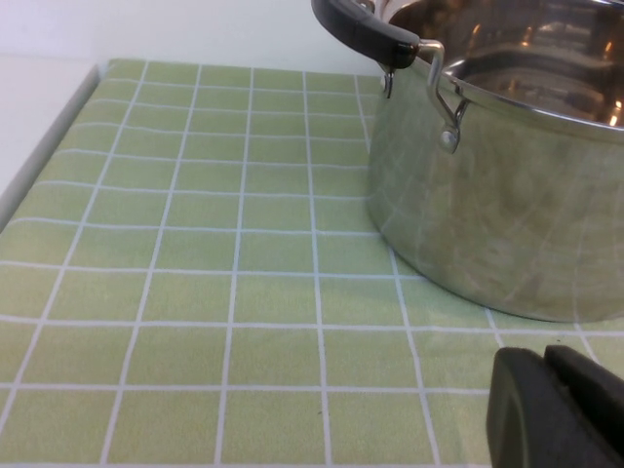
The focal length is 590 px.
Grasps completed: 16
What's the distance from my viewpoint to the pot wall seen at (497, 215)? 11.9 in
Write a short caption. A metal pot stands on a green surface with a white grid.
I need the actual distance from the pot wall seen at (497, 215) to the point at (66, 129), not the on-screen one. 14.6 in
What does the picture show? A large silver pot with a dark handle sits on a green surface marked with white grid lines, with a dark gripper part at the lower right.
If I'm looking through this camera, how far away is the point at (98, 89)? 21.4 in
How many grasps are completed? 16 grasps
